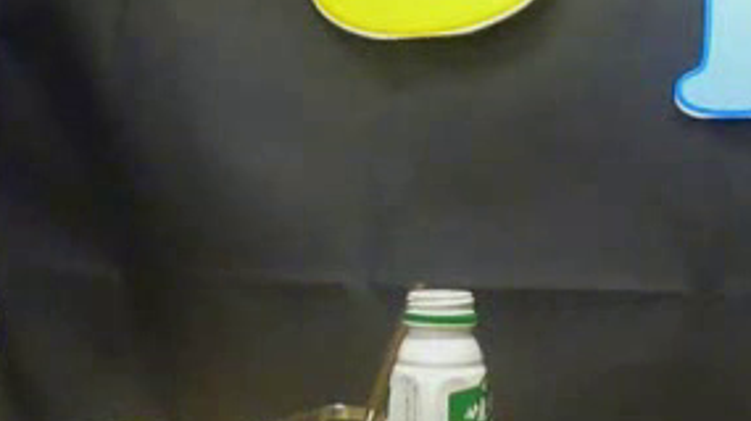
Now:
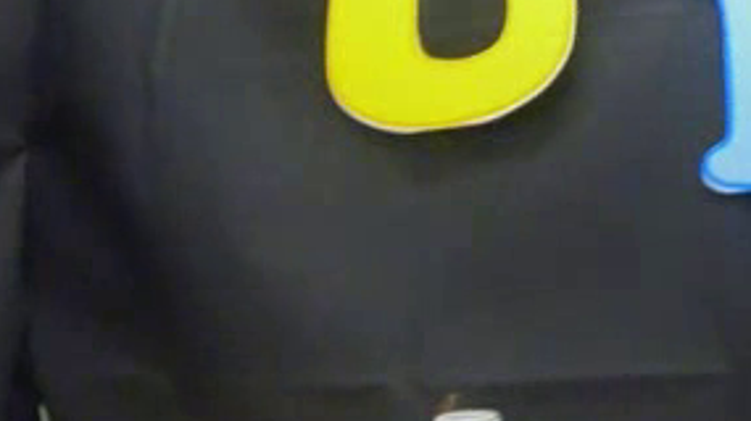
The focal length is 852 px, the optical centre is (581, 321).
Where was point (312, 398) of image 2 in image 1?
[269, 294]
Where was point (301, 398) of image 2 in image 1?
[253, 301]
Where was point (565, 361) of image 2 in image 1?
[526, 271]
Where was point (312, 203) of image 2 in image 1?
[283, 104]
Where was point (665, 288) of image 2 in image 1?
[628, 206]
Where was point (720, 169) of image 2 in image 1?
[693, 95]
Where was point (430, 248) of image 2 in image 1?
[397, 156]
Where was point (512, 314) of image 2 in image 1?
[476, 222]
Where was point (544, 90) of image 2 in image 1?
[524, 7]
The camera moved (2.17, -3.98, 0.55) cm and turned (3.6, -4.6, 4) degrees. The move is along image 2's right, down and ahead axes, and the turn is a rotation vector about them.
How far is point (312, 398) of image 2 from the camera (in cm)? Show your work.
In image 1: (269, 294)
Lens distortion: too large to triangulate
Estimated depth ≈ 81.8 cm
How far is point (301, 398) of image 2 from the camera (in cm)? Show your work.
In image 1: (253, 301)
Lens distortion: too large to triangulate
Estimated depth ≈ 82.1 cm
